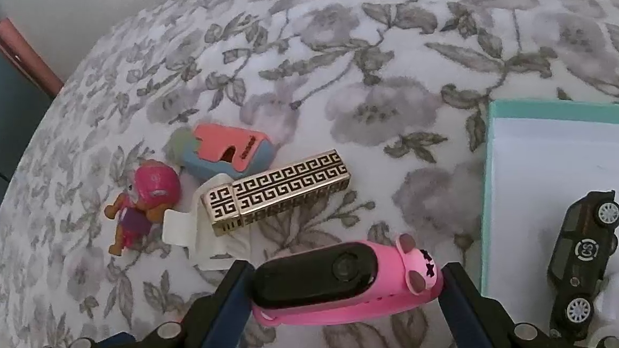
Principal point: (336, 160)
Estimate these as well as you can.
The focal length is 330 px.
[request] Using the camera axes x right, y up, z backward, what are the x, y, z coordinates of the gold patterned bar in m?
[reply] (-0.056, -0.014, -0.159)
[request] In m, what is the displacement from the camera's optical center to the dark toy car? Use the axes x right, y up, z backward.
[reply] (0.099, -0.028, -0.107)
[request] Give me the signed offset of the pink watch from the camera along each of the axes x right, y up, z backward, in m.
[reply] (0.004, -0.029, -0.089)
